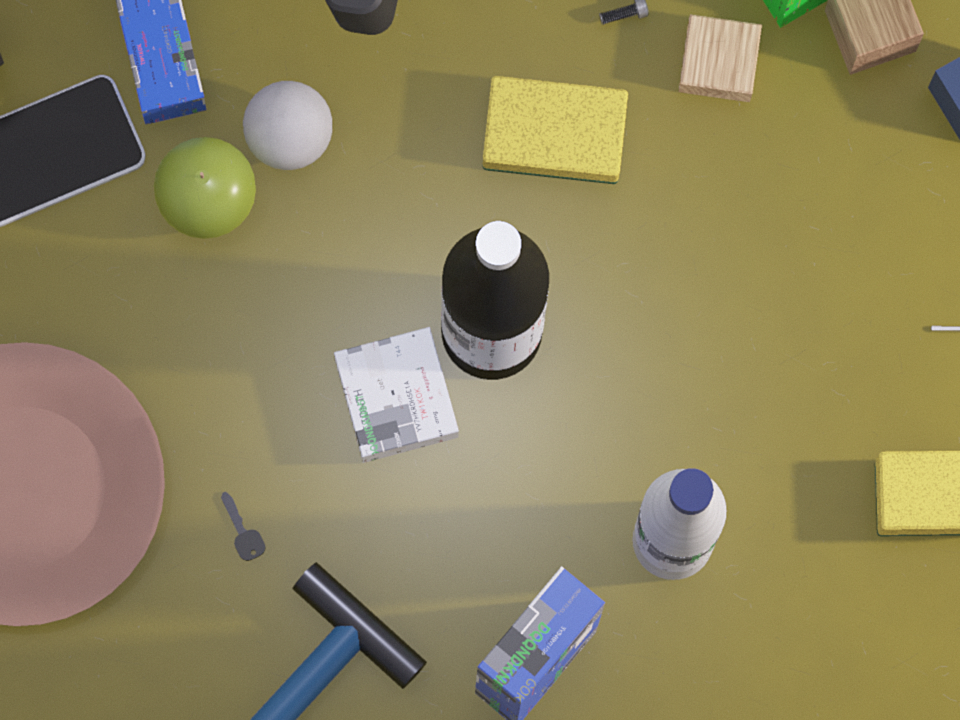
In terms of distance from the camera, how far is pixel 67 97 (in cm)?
322.9

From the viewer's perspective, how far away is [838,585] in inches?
124.98

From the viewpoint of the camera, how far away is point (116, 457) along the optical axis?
3.177m

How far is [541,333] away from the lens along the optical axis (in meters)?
3.155

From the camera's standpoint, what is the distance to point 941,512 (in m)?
3.148

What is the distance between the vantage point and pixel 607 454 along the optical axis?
319.1 cm

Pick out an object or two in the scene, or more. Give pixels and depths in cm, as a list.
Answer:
- box (538, 646): 299.6 cm
- sponge (555, 130): 320.6 cm

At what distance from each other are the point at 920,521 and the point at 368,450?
0.409m

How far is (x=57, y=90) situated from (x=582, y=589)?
0.584 metres

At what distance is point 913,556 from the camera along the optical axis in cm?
317.9

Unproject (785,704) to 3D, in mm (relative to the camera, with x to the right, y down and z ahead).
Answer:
(225, 254, 3157)

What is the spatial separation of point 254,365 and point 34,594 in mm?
237

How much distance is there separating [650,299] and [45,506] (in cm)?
47.7

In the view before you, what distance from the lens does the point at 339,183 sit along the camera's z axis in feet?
10.589

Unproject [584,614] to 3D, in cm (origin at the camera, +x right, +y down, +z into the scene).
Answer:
(7.3, 17.8, 300.0)

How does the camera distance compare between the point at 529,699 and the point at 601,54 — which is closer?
the point at 529,699
